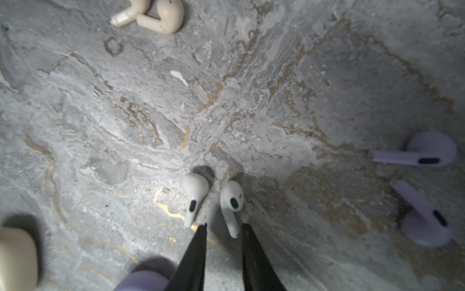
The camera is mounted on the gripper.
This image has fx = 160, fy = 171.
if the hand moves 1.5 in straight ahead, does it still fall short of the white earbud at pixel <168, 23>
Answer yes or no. yes
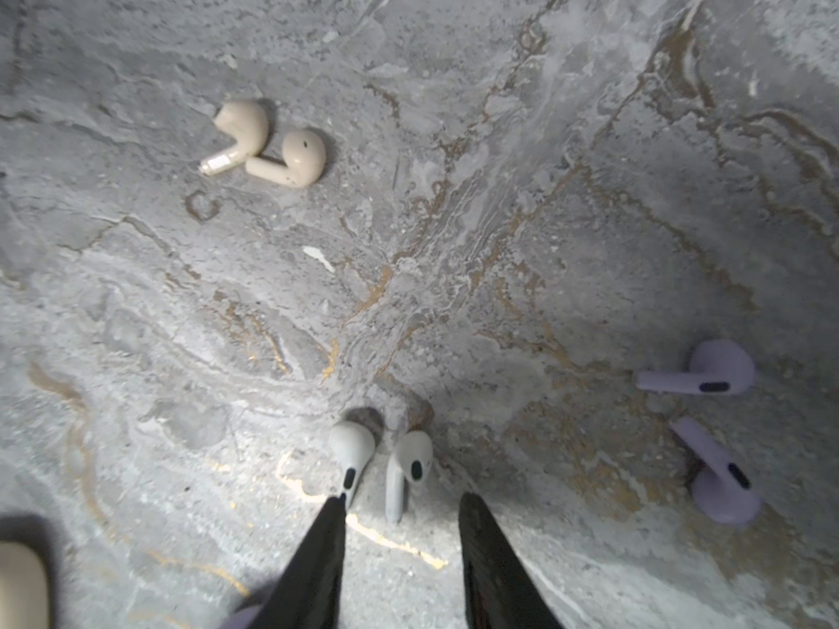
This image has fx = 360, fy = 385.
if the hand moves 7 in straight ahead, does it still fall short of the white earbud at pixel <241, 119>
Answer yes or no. no
